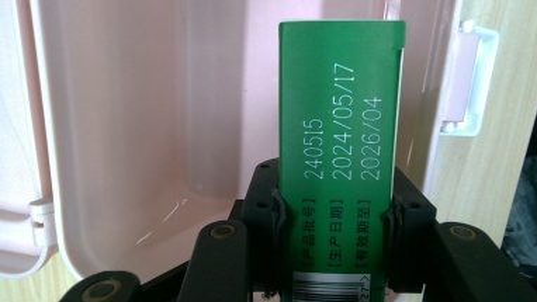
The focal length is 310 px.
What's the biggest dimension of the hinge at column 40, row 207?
It comes to about 2.1 centimeters.
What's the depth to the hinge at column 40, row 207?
12.8 centimeters from the camera.
